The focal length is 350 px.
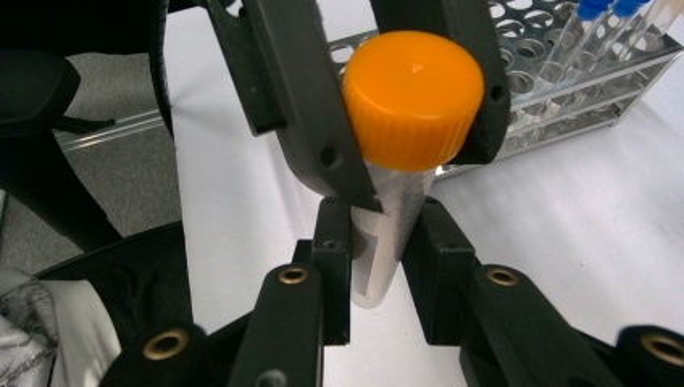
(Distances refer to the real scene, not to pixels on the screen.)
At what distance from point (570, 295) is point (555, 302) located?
11mm

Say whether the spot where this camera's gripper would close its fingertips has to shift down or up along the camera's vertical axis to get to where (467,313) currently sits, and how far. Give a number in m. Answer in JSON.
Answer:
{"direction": "down", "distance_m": 0.017}

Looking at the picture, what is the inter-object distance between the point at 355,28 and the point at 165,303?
0.34 metres

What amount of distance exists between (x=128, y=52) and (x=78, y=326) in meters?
1.23

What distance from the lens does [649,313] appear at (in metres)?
0.21

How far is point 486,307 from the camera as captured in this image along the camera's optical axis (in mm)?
63

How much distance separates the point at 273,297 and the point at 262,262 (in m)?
0.20

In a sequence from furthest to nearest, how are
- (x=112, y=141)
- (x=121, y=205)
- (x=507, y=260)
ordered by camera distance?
(x=112, y=141), (x=121, y=205), (x=507, y=260)

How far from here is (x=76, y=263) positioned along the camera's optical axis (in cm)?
46.0

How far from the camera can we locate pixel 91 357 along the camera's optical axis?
0.30 meters

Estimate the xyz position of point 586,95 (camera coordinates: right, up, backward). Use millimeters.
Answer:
(174, 70, -246)

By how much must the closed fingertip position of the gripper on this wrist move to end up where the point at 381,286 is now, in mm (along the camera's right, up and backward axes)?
(4, -22, -4)

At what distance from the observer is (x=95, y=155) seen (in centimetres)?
122.5

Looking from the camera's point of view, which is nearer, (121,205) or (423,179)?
(423,179)

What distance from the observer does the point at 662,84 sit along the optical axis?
0.30 meters

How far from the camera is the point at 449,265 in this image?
7.4cm

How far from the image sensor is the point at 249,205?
10.83 inches

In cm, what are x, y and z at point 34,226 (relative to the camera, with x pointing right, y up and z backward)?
(-100.1, -10.4, -113.6)

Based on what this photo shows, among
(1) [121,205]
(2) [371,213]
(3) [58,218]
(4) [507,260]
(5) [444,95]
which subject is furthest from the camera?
(1) [121,205]

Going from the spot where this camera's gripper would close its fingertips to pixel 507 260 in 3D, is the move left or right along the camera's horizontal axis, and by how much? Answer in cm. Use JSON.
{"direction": "right", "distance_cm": 10.4}

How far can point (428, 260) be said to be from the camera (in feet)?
0.26

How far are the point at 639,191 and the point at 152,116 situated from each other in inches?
55.58

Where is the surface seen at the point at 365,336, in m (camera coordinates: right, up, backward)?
(0.016, -0.090, -0.221)

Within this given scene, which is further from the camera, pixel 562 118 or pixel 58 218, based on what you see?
pixel 58 218

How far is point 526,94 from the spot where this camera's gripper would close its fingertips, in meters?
0.16

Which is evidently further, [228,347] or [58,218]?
[58,218]

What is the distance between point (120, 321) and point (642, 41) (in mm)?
480
